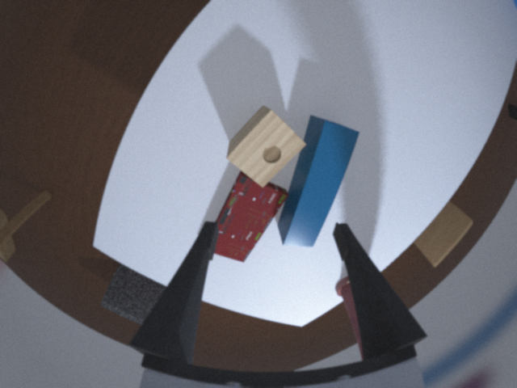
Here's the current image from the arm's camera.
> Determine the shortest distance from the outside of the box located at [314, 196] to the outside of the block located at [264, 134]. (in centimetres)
2.3 cm.
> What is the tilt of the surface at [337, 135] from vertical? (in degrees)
90°.
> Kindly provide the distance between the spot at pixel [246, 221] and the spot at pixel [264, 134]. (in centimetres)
16.3 cm.
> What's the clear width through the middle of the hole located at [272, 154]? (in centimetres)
2.1 cm.
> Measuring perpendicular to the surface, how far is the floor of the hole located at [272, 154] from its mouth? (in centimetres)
1.0 cm.
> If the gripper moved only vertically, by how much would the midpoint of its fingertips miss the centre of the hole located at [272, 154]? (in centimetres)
1.7 cm.
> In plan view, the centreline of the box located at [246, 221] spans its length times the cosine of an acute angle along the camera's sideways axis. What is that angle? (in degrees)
63°.
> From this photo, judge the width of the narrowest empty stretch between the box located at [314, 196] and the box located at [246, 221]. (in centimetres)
0.5 cm.
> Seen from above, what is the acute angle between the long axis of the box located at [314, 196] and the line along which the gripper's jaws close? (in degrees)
78°.
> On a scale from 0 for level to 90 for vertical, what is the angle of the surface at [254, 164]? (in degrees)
0°.
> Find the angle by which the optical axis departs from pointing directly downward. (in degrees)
29°.
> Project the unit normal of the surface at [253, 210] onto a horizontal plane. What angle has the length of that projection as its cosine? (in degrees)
90°.
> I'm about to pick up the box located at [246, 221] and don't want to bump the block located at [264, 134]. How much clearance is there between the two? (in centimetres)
1.7 cm.
